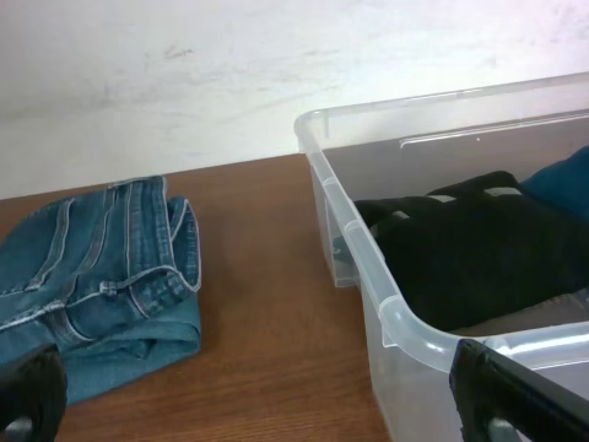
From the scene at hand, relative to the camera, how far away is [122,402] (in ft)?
0.904

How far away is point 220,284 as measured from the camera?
379 millimetres

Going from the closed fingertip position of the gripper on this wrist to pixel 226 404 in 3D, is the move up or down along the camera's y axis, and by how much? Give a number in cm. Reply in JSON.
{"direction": "down", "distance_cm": 9.3}

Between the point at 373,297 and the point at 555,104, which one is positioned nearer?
the point at 373,297

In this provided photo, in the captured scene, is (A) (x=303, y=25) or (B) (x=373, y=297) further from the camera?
(A) (x=303, y=25)

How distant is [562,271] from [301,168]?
0.347 m

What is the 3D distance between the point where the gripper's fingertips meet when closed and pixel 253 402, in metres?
0.198

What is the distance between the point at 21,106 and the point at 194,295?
43.3 centimetres

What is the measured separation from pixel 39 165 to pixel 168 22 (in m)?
0.290

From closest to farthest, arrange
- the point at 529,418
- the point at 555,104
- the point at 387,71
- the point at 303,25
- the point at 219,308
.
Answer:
the point at 529,418 < the point at 219,308 < the point at 555,104 < the point at 303,25 < the point at 387,71

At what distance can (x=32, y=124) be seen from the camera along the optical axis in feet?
1.784

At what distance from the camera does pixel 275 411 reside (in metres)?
0.264

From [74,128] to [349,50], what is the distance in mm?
411

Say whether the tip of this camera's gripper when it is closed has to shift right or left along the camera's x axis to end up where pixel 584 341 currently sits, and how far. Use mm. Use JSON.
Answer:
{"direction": "right", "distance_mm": 111}

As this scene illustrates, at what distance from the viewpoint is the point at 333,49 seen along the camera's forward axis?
1.850 feet

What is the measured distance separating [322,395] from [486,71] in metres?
0.556

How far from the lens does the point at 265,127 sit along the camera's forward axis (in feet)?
1.978

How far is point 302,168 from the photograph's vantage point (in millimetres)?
580

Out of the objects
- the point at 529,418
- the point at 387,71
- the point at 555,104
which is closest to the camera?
the point at 529,418

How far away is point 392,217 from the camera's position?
12.75 inches

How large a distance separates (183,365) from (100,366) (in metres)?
0.061

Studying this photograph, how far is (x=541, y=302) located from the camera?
1.066ft

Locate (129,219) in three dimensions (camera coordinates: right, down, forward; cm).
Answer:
(-15.9, -0.2, 37.2)

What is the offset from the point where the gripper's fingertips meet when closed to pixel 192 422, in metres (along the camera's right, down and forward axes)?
(-0.060, 0.101, 0.165)

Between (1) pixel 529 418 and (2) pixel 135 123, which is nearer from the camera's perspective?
(1) pixel 529 418

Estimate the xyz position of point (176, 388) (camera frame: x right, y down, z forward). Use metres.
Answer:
(-0.087, 0.122, 0.283)

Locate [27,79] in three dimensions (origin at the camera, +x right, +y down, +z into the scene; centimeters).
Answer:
(-36.6, -19.5, 51.4)
